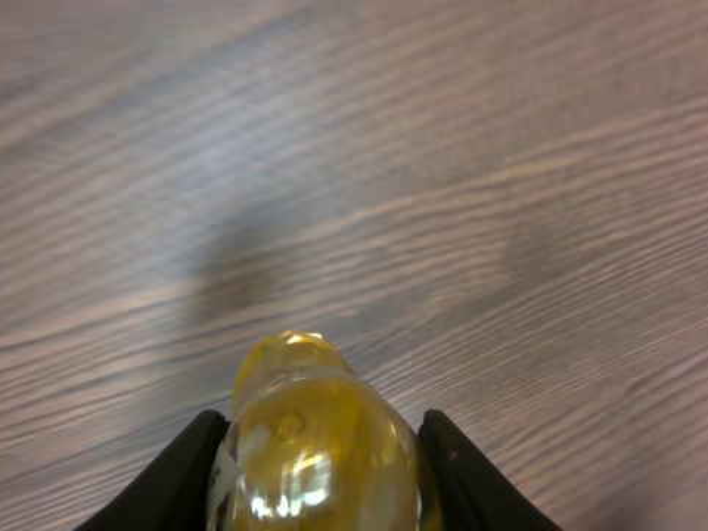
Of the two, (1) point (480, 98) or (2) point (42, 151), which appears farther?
(1) point (480, 98)

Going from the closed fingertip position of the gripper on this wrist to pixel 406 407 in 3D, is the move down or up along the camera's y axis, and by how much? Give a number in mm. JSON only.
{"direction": "down", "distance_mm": 52}

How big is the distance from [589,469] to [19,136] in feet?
1.29

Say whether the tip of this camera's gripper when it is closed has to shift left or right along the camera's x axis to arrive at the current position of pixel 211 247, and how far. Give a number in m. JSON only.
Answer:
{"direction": "left", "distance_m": 0.070}

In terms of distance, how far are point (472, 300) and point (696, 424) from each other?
0.19 metres

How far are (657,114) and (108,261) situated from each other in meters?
0.35

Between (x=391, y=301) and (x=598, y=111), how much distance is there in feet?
0.58

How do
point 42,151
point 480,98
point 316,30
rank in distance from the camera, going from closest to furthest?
point 42,151, point 316,30, point 480,98

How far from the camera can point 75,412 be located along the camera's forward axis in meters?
0.25

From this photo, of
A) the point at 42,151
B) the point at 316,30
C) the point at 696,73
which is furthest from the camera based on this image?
the point at 696,73

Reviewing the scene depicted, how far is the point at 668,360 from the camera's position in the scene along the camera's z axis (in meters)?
0.33

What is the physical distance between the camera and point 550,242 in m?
0.31

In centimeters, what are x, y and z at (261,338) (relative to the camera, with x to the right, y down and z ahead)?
(-5.2, 4.1, 26.8)

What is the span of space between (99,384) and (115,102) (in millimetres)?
151

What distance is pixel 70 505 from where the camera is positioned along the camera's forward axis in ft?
0.81

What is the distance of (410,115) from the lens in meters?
0.28

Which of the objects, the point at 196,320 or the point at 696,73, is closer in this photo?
the point at 196,320

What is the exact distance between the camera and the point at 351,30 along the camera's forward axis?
0.888 feet

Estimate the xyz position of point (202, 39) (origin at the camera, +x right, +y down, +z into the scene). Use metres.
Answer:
(-0.081, -0.122, 0.252)

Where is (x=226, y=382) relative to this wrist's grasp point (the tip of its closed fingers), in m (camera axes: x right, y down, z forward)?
(-0.064, 0.032, 0.170)

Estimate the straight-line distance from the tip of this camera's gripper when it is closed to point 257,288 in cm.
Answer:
17.9

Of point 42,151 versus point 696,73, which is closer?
point 42,151

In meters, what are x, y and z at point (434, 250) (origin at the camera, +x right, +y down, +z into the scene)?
(0.047, -0.009, 0.290)

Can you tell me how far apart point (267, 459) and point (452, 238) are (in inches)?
9.07

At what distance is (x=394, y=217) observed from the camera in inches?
11.14

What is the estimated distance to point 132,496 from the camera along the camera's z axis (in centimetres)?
5.9

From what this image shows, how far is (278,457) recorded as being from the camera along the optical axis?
7.9 cm
